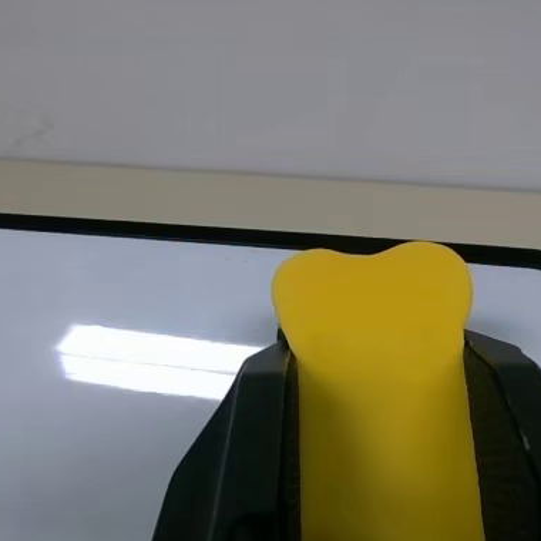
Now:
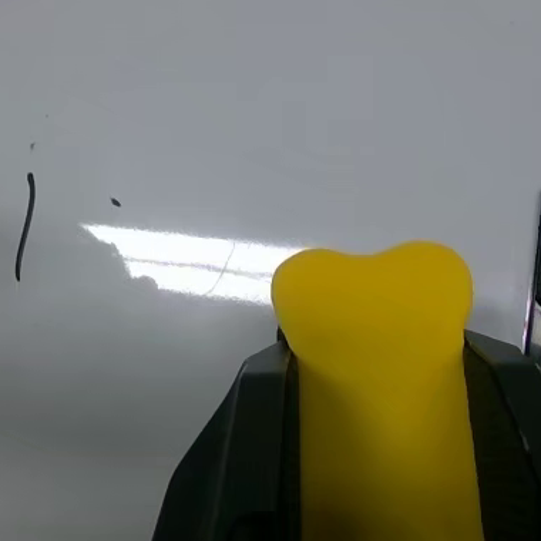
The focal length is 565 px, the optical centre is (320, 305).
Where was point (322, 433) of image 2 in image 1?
moved
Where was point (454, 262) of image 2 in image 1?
moved
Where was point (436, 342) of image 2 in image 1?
moved
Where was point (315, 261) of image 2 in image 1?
moved
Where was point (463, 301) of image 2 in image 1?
moved
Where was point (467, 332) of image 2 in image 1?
on the gripper
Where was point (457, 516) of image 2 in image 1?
moved
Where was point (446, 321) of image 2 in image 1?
moved
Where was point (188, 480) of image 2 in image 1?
on the gripper
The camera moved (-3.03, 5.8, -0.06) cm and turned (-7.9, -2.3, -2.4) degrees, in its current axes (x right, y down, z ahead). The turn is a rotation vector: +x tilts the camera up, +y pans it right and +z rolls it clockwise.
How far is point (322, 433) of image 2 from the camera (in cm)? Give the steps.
In image 1: it moved, so can't triangulate
Estimated depth ~ 8.6 cm
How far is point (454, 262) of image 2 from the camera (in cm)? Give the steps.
In image 1: it moved, so can't triangulate
Estimated depth ~ 9.8 cm
